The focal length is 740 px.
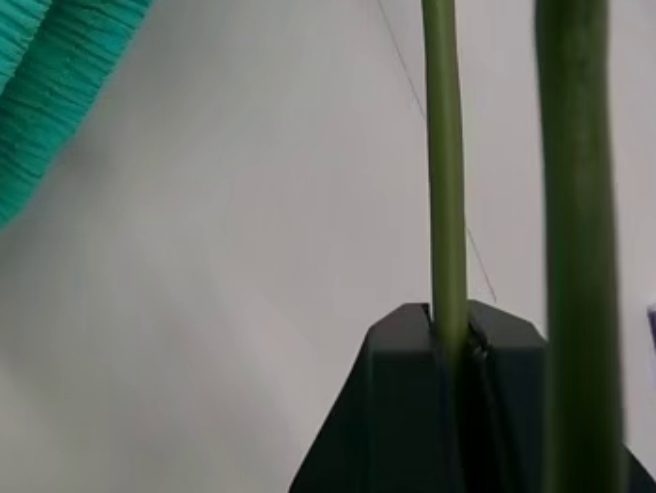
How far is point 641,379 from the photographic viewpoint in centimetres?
34.8

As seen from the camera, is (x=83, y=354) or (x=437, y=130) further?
(x=83, y=354)

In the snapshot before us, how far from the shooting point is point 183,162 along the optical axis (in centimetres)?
22.3

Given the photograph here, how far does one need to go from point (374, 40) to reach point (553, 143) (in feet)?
0.735

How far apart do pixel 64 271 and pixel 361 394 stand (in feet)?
0.474

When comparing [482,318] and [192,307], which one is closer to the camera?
[482,318]

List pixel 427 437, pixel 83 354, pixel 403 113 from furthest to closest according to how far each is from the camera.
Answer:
pixel 403 113
pixel 83 354
pixel 427 437

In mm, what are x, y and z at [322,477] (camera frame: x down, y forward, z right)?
(21, 67, 0)

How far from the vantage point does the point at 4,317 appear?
0.187 m

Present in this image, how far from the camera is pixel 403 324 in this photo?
0.275ft

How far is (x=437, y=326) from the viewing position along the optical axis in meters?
0.081

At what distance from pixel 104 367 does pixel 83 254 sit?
31 millimetres

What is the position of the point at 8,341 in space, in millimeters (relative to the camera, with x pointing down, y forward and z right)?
(24, 187, -79)

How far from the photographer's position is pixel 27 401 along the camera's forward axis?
0.187 m

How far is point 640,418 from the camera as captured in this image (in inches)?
13.49

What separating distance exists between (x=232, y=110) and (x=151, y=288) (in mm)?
63

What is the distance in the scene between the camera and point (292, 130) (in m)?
0.248
